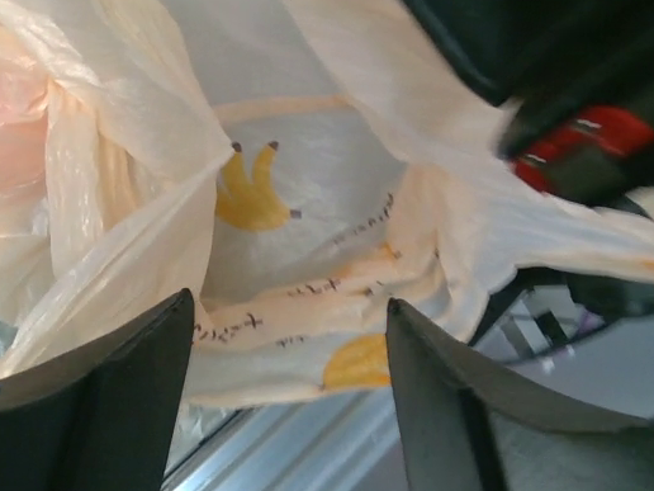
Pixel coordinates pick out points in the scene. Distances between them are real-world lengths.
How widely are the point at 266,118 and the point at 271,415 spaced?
20.1 cm

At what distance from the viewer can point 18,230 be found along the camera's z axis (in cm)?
25.6

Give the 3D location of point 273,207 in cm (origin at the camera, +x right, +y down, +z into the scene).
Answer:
(-3.7, -2.6, 33.8)

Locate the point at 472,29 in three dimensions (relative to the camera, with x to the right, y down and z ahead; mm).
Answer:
(22, -33, 76)

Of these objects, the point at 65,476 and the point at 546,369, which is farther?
the point at 546,369

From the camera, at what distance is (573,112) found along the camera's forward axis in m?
0.065

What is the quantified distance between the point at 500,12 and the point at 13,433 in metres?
0.086

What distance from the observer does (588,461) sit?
0.048m

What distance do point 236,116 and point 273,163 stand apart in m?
0.040

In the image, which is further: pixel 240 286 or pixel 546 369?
pixel 546 369

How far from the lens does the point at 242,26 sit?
342 millimetres

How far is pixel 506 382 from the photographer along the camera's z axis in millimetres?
86

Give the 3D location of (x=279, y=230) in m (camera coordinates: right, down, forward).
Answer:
(-0.033, -0.010, 0.340)

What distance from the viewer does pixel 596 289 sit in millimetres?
299

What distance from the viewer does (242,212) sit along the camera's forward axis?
328mm

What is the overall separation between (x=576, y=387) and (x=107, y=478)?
44.9cm

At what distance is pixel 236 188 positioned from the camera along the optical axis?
1.072ft

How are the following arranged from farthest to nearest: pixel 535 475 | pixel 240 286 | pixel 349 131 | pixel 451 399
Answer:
pixel 349 131
pixel 240 286
pixel 451 399
pixel 535 475

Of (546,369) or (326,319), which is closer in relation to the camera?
(326,319)

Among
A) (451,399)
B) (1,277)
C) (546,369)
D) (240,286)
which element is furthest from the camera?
(546,369)

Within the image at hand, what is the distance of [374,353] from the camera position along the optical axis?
0.294 m

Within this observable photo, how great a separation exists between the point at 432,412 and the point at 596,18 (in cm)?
7.1

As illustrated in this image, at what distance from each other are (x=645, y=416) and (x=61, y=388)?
544mm
